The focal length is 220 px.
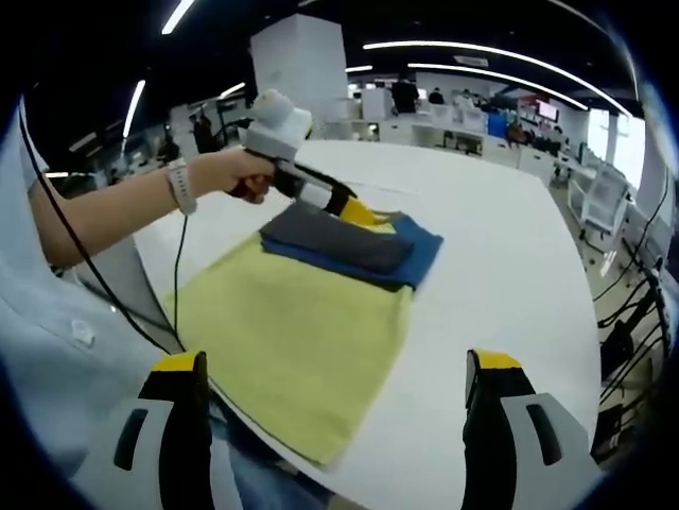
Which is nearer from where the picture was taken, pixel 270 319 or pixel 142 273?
pixel 270 319

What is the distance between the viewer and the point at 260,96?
19.0 cm

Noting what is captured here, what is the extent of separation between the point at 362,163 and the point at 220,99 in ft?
19.351

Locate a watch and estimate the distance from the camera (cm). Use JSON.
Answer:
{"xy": [180, 183], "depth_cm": 18.6}

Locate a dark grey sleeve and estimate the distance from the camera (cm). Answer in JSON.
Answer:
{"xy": [340, 239], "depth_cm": 40.8}

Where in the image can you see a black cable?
(176, 266)

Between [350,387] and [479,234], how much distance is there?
1.231 feet

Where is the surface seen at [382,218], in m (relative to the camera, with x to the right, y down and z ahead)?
(0.096, -0.077, 0.456)

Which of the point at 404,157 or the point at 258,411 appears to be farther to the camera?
the point at 404,157

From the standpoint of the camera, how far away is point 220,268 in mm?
384

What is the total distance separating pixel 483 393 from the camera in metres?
0.061

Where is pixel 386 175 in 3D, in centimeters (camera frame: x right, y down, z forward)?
(16.0, -25.2, 66.8)

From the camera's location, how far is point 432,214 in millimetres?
460

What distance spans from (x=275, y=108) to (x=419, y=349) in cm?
30.6

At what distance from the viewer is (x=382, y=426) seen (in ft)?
0.545

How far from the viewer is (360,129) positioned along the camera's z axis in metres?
2.759

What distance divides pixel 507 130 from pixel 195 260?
259.2 centimetres

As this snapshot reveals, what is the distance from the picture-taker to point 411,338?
24.2 centimetres

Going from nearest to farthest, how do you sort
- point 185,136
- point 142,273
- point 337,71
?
point 142,273 → point 337,71 → point 185,136

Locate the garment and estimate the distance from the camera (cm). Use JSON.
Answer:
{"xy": [297, 329], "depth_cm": 27.0}

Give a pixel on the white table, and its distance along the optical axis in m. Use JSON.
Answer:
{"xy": [509, 244], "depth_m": 0.350}

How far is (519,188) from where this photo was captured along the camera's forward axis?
0.567m
